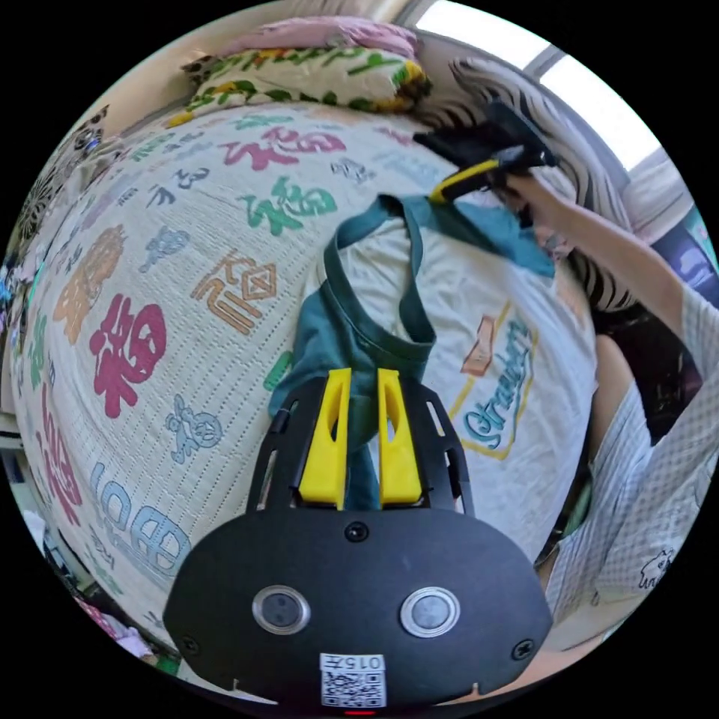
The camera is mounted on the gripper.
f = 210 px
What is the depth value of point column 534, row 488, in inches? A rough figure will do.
8 inches or so.
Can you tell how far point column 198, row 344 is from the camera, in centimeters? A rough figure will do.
It's 15 centimeters away.
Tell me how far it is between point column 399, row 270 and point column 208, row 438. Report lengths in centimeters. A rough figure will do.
24 centimeters or so.
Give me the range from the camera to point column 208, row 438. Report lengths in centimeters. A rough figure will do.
Looks like 14 centimeters.
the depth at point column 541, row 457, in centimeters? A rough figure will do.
It's about 22 centimeters away.
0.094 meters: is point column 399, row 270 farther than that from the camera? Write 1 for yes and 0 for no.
1
